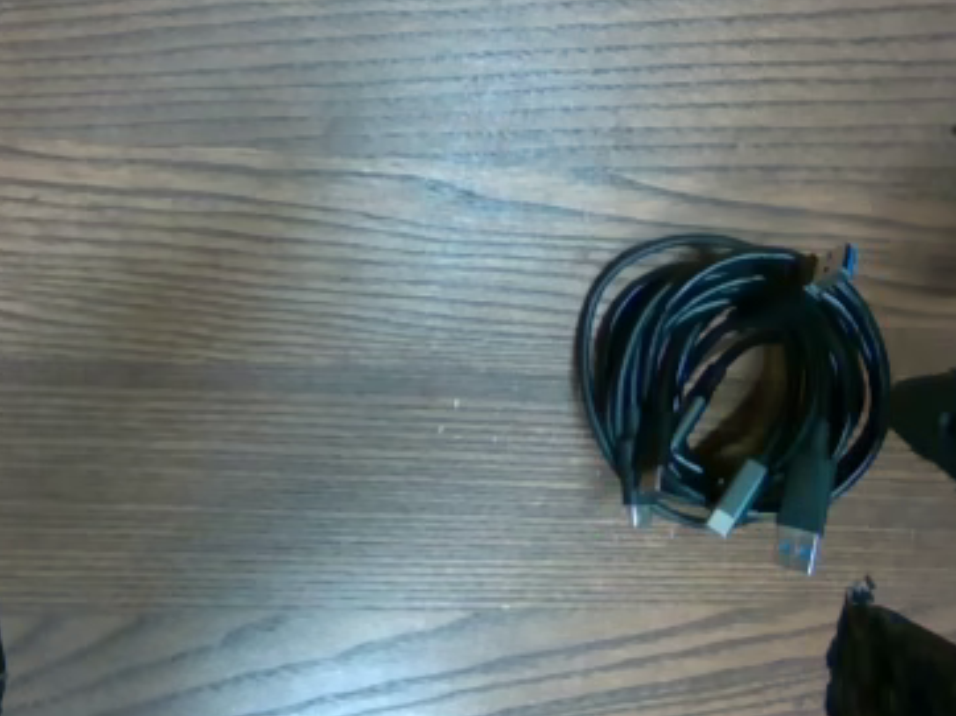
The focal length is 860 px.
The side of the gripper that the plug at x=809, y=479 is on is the right.
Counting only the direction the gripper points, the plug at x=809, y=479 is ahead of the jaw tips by 0.155m.
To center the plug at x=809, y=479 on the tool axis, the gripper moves 0.122m right and 0.088m down.
